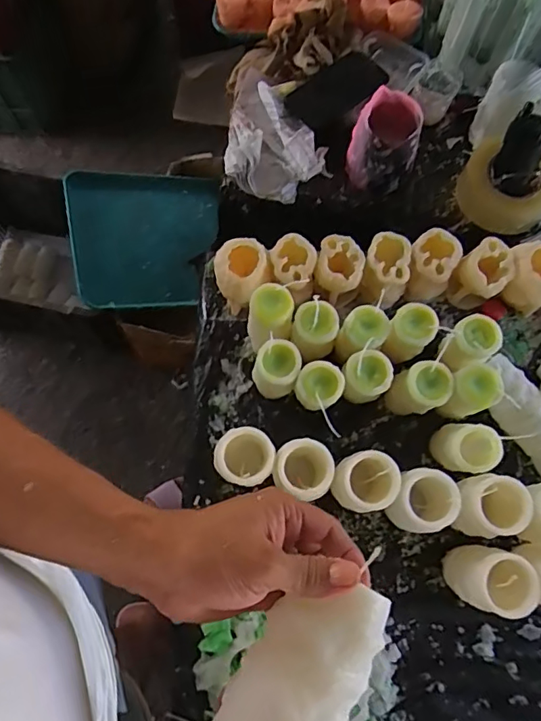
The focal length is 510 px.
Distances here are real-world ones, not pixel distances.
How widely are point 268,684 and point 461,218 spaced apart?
0.68m

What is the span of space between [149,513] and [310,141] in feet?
2.02

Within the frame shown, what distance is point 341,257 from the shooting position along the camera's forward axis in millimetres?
660

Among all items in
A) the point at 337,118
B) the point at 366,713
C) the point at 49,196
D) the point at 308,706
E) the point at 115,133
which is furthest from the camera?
the point at 115,133

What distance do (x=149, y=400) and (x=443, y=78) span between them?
41.59 inches

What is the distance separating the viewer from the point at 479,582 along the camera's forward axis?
0.53m

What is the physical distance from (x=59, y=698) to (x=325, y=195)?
69.1cm

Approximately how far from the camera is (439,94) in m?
0.80

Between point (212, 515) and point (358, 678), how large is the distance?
126 mm

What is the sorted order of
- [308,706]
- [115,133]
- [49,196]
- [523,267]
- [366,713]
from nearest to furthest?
1. [308,706]
2. [366,713]
3. [523,267]
4. [49,196]
5. [115,133]

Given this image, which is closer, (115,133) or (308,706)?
(308,706)

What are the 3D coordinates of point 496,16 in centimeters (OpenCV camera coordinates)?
(34.4, -52.4, 78.2)

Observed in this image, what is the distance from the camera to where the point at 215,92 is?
1.66 meters

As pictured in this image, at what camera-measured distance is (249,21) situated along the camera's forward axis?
0.87 m

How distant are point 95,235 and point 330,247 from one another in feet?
2.89

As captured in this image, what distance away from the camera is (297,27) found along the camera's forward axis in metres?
0.80

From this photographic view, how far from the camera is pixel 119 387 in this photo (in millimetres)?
1468

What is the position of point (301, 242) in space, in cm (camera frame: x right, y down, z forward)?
(4.0, -15.2, 65.9)

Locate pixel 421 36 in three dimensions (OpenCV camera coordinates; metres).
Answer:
(0.253, -0.542, 0.860)

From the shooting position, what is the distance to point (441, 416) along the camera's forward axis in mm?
647

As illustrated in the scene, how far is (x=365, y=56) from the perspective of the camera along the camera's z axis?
2.656 feet

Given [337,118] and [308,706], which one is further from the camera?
[337,118]

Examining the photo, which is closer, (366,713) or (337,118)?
(366,713)
